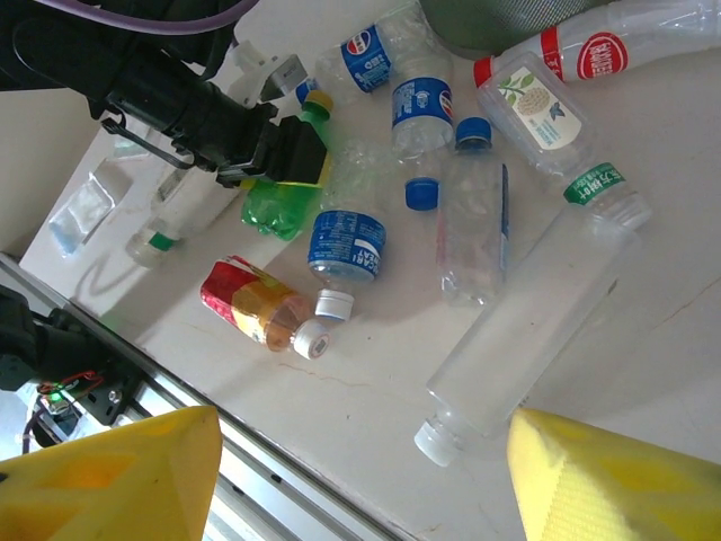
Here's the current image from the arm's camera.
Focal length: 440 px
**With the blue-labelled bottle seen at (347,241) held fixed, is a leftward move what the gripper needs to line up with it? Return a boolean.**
true

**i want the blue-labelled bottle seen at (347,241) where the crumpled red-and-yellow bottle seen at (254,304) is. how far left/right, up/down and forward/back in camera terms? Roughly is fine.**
8 cm left, then 5 cm down, then 2 cm forward

